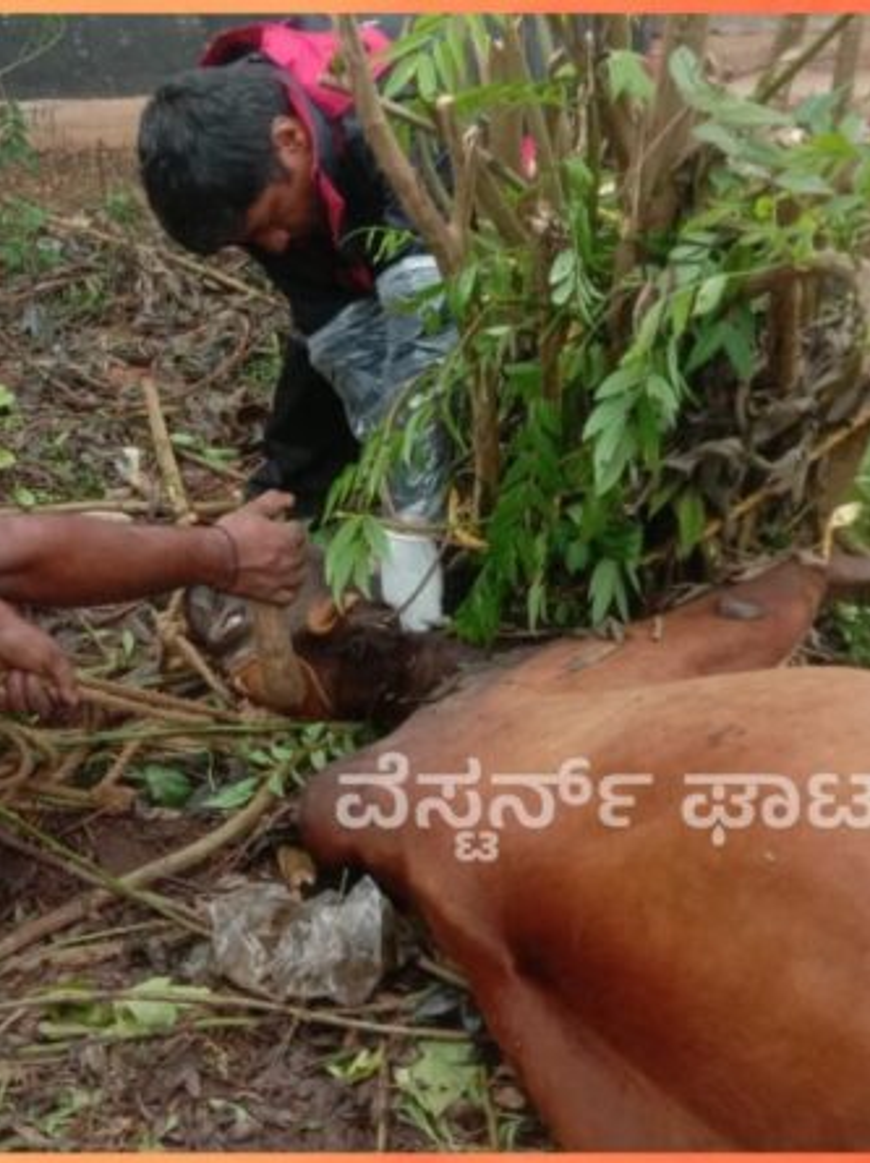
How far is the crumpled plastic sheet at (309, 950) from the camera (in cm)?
233.4
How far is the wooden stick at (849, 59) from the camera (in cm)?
228.9
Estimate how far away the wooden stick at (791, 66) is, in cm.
222.1
